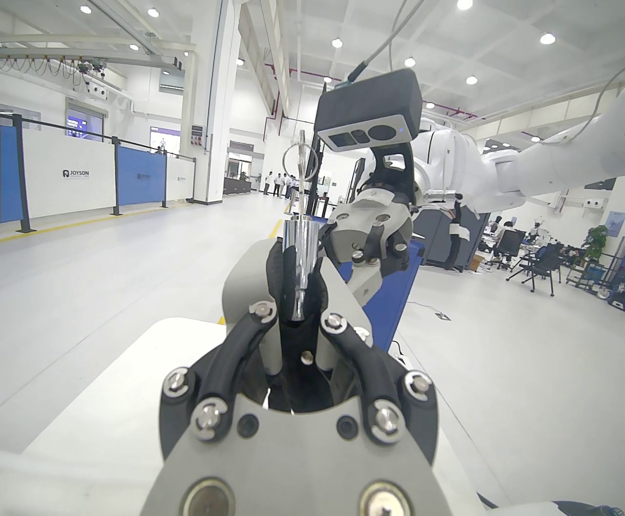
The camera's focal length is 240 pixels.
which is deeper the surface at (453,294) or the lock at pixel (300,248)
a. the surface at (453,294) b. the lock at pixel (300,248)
a
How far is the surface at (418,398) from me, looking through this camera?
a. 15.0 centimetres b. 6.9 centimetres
b
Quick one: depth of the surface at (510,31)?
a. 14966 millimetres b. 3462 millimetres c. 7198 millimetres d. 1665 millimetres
b
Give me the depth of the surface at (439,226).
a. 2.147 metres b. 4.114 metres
b
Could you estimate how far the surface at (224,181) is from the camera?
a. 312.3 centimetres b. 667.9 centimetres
b
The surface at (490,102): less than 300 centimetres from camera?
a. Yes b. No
b
